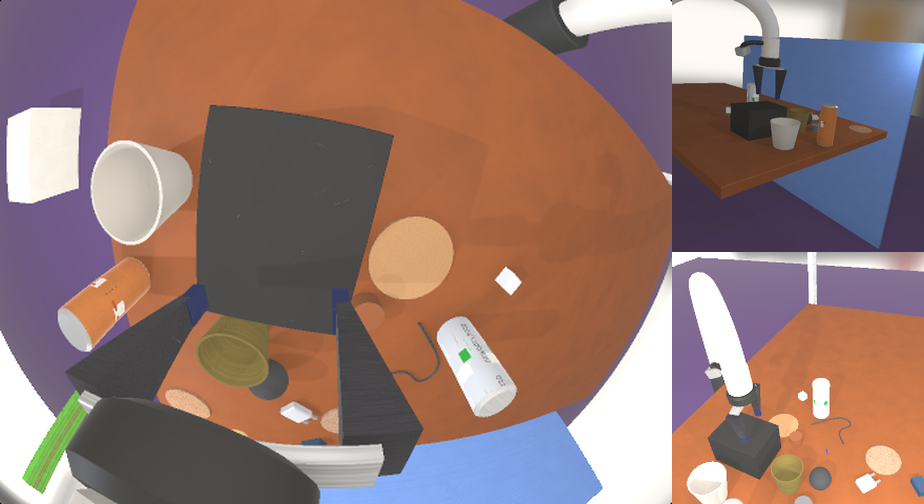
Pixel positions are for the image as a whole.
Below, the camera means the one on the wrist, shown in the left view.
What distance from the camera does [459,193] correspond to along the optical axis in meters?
0.257

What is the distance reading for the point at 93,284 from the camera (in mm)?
192

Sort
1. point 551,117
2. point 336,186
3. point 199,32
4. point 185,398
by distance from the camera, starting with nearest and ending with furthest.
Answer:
point 336,186 → point 199,32 → point 551,117 → point 185,398

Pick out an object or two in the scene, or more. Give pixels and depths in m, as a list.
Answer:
- coaster (409, 257): 0.278 m
- box (283, 213): 0.161 m
- ball (272, 382): 0.285 m
- cylinder (369, 309): 0.277 m
- can (103, 303): 0.186 m
- cup (233, 353): 0.283 m

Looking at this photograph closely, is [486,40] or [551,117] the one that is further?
[551,117]

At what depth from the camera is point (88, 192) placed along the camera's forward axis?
0.861 meters

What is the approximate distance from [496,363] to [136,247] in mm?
448

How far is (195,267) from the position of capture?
0.903 ft

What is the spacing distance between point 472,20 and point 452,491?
0.973 meters

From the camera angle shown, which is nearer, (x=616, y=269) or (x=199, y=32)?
(x=199, y=32)

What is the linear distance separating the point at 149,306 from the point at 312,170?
31.2 cm

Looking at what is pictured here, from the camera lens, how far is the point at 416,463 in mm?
552

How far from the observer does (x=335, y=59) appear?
20.2cm

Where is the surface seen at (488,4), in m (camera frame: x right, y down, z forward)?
(0.678, -1.097, 0.631)

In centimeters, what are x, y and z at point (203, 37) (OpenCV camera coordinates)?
(-13.7, -22.3, 18.1)

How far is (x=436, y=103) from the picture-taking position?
0.723 feet

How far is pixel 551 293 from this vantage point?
319 millimetres

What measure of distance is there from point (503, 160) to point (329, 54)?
0.718ft
